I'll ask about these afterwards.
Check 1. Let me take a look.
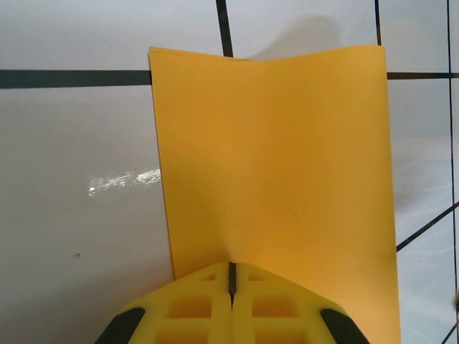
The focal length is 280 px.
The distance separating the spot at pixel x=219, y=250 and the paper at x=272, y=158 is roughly 0.036 metres.
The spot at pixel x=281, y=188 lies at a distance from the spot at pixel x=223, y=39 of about 0.054 metres.
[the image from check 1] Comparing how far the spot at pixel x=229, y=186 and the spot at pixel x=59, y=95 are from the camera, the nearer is the spot at pixel x=59, y=95.
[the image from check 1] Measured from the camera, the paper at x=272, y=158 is 0.100 metres away.
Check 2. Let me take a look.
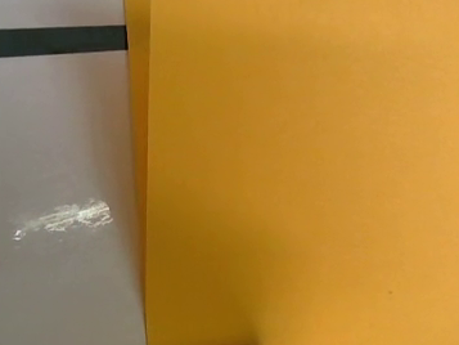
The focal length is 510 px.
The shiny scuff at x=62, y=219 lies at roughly 0.078 metres from the camera.
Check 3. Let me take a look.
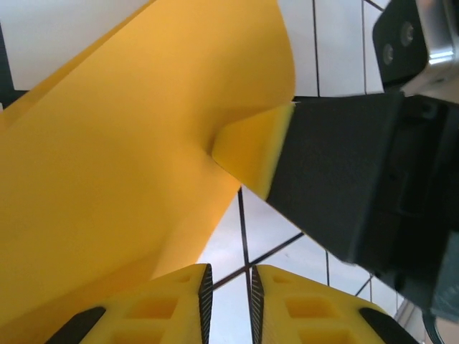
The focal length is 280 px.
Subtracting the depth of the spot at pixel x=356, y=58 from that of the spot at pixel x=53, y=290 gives -0.185 metres.
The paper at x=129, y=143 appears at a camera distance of 0.104 metres.
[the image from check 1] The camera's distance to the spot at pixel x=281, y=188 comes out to 0.101 metres.
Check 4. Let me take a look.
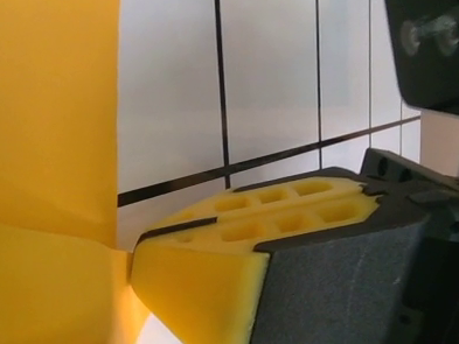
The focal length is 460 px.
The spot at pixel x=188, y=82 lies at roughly 0.163 metres from the camera.
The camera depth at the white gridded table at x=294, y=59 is 0.237 metres.
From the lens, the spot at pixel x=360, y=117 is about 0.332 metres away.
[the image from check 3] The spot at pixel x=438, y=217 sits 0.086 metres from the camera.
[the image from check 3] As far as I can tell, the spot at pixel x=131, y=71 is 0.103 metres from the camera.
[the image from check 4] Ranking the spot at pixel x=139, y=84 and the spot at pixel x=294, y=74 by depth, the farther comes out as the spot at pixel x=294, y=74.
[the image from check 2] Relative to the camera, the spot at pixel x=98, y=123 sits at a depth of 0.082 metres.
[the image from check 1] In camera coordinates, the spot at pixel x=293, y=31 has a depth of 0.110 metres.
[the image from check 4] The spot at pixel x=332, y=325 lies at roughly 0.105 metres from the camera.
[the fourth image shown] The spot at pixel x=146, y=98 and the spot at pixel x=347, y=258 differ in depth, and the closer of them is the spot at pixel x=347, y=258.
